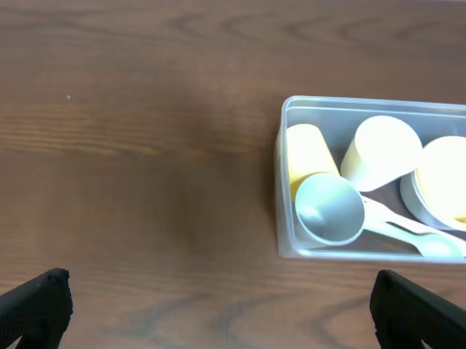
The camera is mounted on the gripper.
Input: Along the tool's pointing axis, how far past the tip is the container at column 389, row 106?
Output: 29.9 cm.
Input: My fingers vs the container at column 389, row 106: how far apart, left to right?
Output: Right: 20.5 cm.
